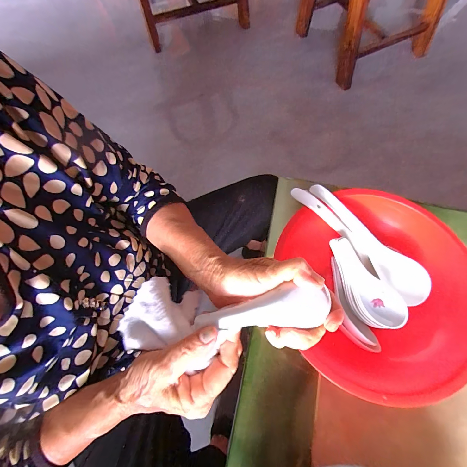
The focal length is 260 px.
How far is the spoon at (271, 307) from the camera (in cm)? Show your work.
Edges: (195, 317), (330, 311)
Actual span across the line of sight ≈ 11.6 cm
Span in the image = sqrt((330 - 195)^2 + (317 - 311)^2) = 135 px
Distance = focal length * actual span / span in the image = 260 * 11.6 / 135 = 22.3 cm
